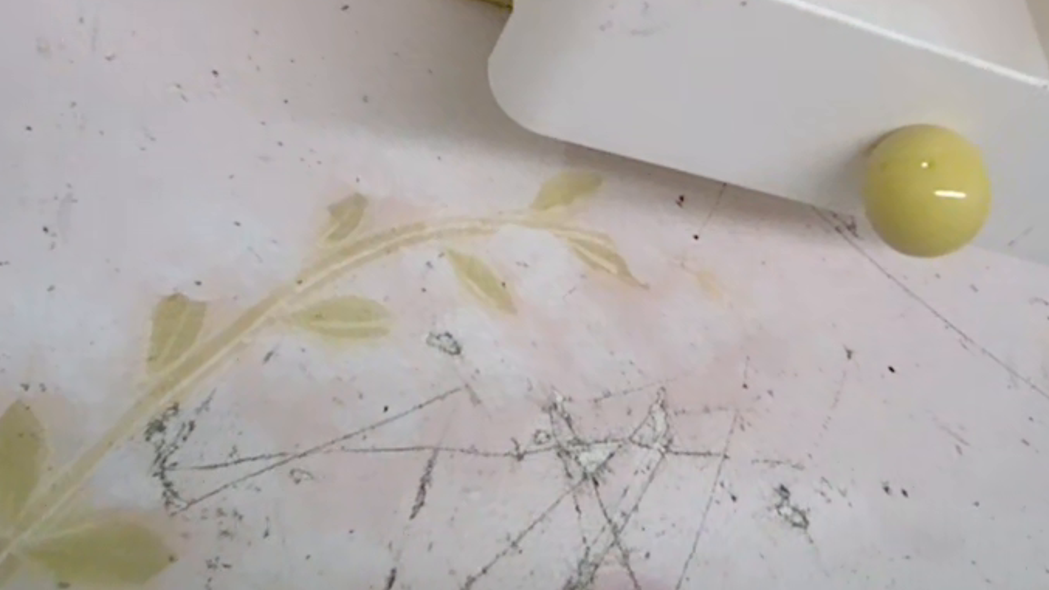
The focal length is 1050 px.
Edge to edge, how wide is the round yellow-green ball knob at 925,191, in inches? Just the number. 1.1
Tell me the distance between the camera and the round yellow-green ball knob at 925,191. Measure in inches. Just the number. 9.2
